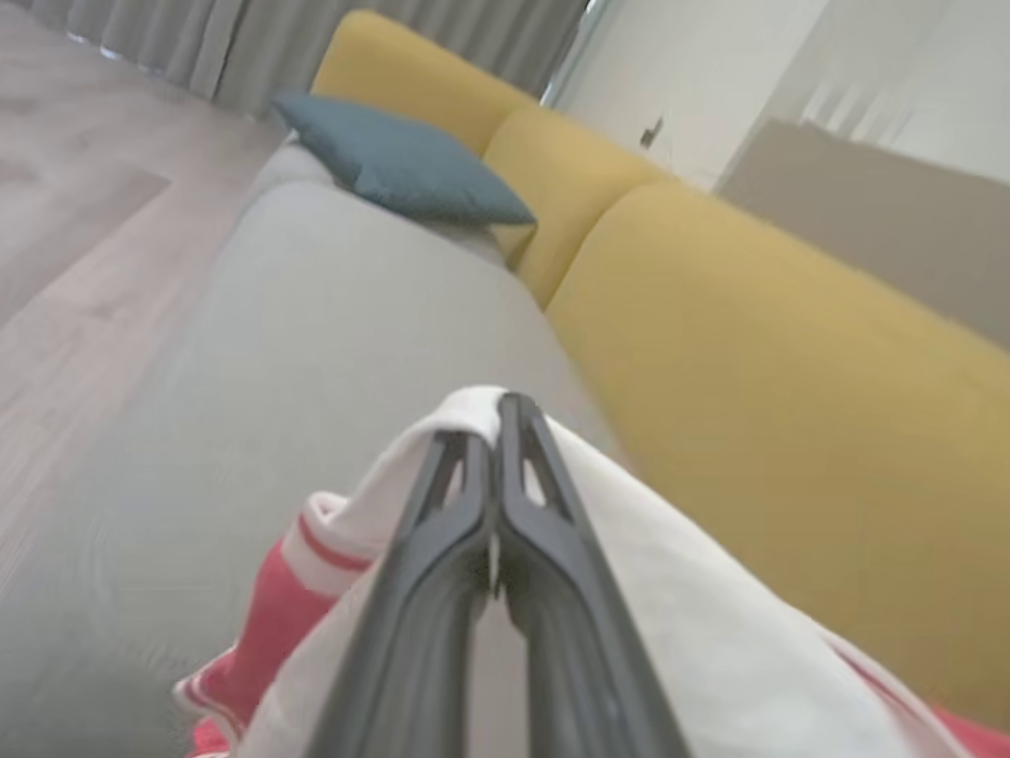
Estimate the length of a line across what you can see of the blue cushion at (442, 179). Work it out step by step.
Physical size ≈ 58.4 cm
Edges: (283, 122), (531, 212)
Size in the image = √((531 − 283)² + (212 − 122)²) = 264 px
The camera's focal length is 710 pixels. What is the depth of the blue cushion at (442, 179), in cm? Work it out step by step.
Distance = focal length × physical size / size in the image = 710 × 58.4 / 264 = 157.1 cm
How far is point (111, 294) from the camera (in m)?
1.32
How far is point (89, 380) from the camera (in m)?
1.07
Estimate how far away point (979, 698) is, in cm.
48.5
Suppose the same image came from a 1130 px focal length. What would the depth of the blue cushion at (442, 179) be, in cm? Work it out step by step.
Distance = focal length × physical size / size in the image = 1130 × 58.4 / 264 = 250.0 cm
